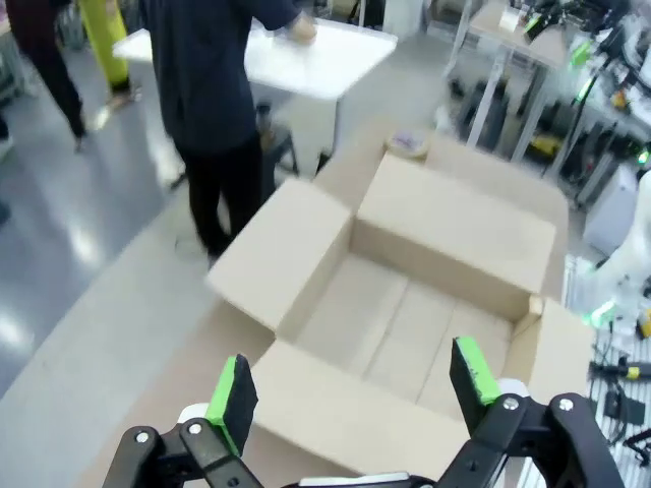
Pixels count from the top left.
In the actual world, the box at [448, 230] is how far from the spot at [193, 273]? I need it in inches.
54.3 inches
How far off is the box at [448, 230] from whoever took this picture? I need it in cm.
59.6 centimetres
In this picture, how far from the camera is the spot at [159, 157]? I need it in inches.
85.7 inches
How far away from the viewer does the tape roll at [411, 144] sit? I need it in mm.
855 millimetres
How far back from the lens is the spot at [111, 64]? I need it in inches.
91.0 inches
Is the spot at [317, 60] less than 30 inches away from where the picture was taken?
no
